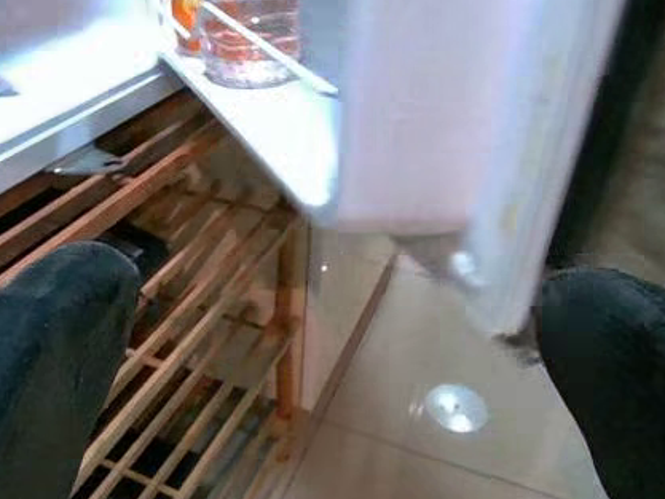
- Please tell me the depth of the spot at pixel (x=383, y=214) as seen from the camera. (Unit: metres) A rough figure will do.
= 0.26
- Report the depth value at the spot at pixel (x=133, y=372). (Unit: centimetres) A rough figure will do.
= 52
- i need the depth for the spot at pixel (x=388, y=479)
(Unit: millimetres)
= 948
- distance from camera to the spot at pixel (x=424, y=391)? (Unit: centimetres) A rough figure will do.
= 108
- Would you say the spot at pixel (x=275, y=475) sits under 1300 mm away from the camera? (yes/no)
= yes
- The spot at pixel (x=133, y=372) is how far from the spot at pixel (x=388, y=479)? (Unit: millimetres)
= 538
